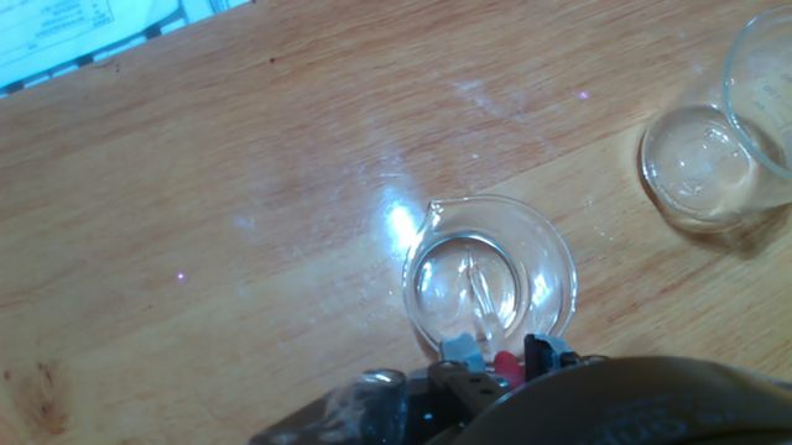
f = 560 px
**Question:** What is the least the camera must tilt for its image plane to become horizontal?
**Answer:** Roughly 10°

